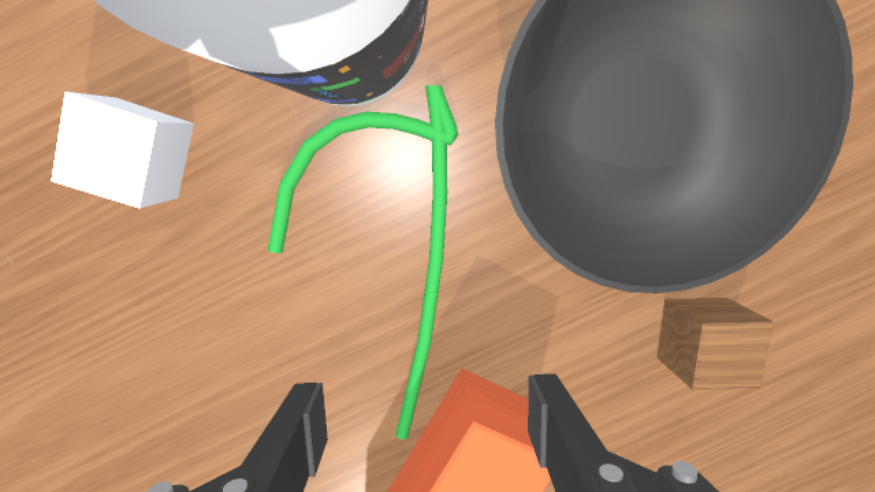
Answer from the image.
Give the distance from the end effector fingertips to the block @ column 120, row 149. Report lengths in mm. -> 150 mm
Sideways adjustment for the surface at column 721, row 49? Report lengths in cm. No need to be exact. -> Right: 13 cm
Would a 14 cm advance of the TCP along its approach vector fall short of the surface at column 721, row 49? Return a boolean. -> False
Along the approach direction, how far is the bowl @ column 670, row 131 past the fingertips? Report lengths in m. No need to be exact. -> 0.09 m
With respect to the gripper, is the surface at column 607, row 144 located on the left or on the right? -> Right
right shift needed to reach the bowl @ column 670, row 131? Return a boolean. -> True
